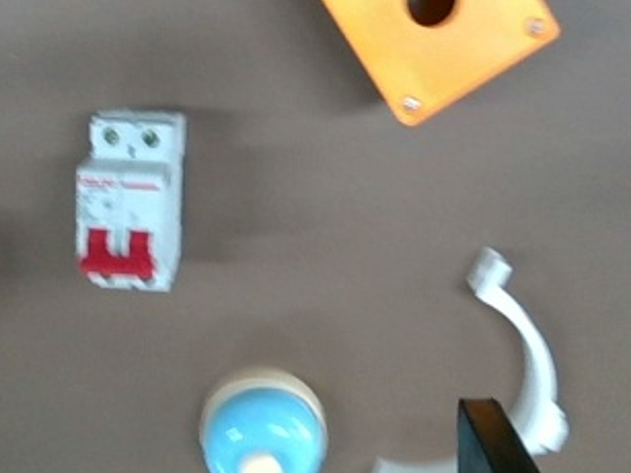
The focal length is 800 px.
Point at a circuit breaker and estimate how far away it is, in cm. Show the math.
Location: (132, 175)
Edges: (124, 287), (133, 112)
Size in pixels = √((133 − 124)² + (287 − 112)²) = 175 px
Actual size ≈ 7.6 cm
Depth = focal length × actual size ÷ size in pixels = 800 × 7.6 ÷ 175 = 34.7 cm
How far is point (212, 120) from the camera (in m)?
0.390
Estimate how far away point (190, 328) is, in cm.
41.3
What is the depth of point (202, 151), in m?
0.394
